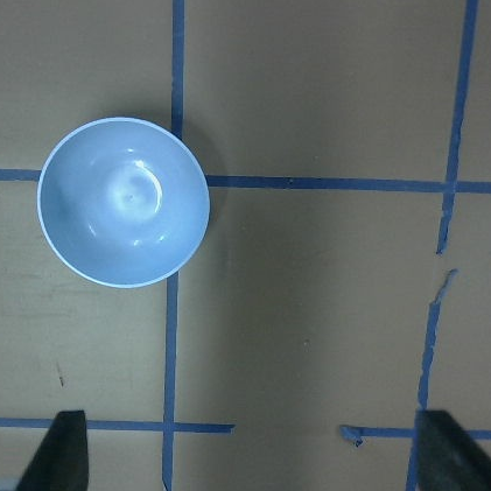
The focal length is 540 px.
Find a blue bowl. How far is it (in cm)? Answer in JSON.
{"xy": [124, 204], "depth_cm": 47.9}
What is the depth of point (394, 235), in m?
0.484
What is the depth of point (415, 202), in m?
0.477
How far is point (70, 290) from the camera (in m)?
0.504
